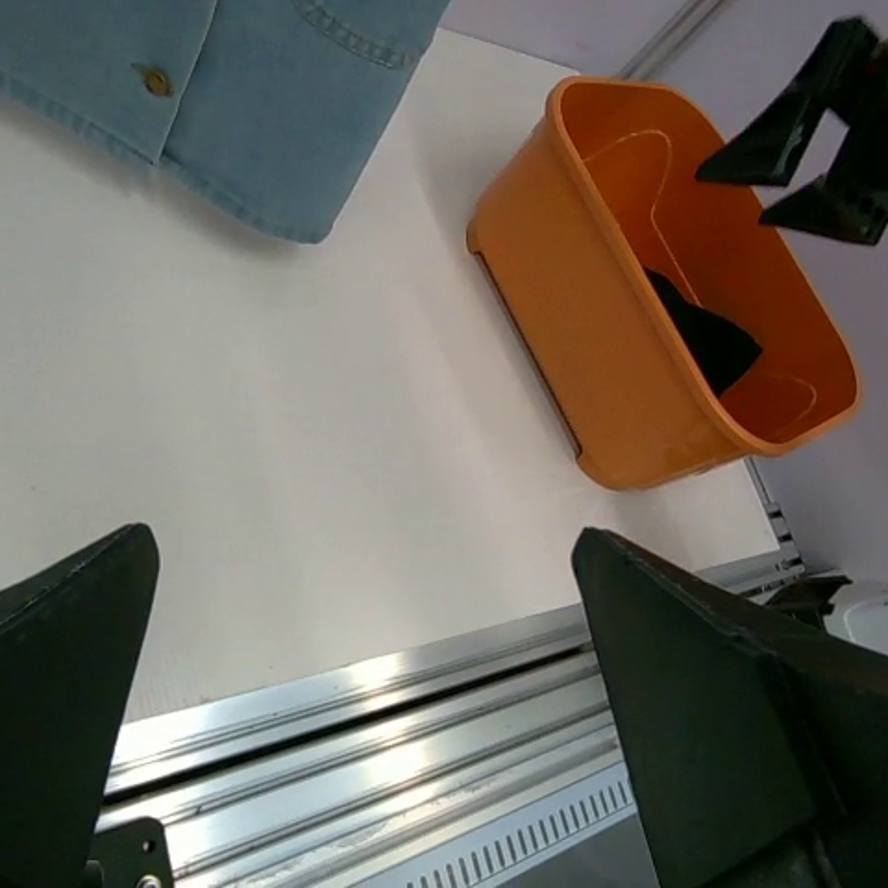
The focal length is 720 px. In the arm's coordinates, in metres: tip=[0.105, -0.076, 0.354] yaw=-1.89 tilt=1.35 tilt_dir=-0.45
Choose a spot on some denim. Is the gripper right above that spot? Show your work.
Denim: pixel (276, 106)
Where the gripper would land: (93, 705)
Error right in the image ≈ 0.025 m
Error up in the image ≈ 0.341 m
Image right, in the arm's axes = (cos(yaw), sin(yaw)) = (cos(-1.89), sin(-1.89)) = (-0.314, -0.949)
Image up, in the arm's axes = (-sin(yaw), cos(yaw)) = (0.949, -0.314)
Move = error right × image right + error up × image up = 0.025 × (-0.314, -0.949) + 0.341 × (0.949, -0.314) = (0.316, -0.131) m
Target = tip + move = (0.105, -0.076) + (0.316, -0.131) = (0.421, -0.207) m
Length of the move = √(0.316² + (-0.131)²) = 0.342 m
Lined up (within 0.02 m)? 0.342 ≥ 0.02, so no
